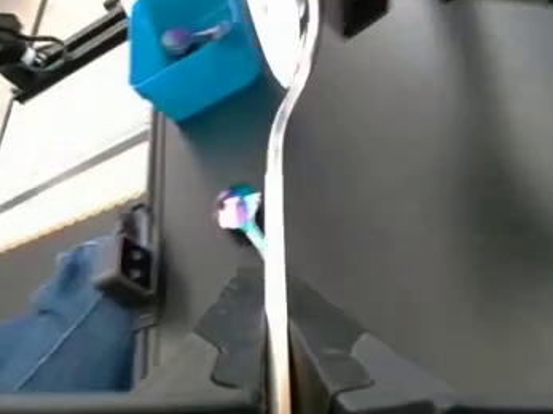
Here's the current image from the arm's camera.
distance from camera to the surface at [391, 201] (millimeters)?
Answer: 373mm
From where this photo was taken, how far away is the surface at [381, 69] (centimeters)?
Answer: 45.0cm
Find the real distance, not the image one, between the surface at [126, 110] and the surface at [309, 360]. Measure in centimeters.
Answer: 243.4cm
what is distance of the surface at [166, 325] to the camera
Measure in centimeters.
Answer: 40.6cm
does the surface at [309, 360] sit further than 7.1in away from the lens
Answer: No
